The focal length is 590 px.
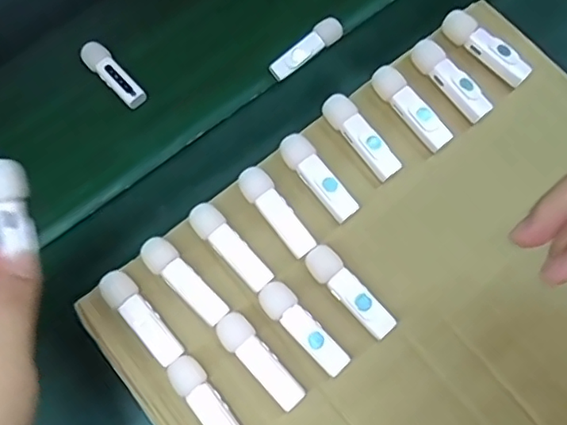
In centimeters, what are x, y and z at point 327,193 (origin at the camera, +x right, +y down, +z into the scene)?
(2.8, -1.2, 37.2)

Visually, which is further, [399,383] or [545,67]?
[545,67]

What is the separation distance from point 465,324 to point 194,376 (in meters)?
0.163

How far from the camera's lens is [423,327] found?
356 millimetres

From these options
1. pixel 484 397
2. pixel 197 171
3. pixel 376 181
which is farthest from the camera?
pixel 197 171

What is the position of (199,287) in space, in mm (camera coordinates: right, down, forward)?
(-51, 45, 357)

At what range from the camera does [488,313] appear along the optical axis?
1.166 feet

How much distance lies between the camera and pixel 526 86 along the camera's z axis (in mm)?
391

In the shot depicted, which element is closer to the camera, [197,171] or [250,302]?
[250,302]

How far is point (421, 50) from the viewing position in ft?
1.285

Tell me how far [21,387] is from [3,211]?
0.084m

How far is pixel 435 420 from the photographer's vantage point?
0.343 m

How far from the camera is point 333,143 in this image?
391mm

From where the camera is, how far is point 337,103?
1.259ft

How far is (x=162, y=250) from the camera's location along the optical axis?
1.181 feet

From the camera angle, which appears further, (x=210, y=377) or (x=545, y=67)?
(x=545, y=67)

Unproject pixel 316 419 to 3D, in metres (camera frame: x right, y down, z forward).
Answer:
(0.019, 0.120, 0.344)

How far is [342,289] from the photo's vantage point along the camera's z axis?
1.155ft

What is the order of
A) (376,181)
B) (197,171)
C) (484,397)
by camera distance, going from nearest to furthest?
(484,397)
(376,181)
(197,171)

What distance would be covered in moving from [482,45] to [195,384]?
0.281 metres

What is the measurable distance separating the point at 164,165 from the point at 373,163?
16.3cm

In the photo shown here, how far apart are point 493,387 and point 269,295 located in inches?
5.58

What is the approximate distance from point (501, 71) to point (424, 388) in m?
0.210
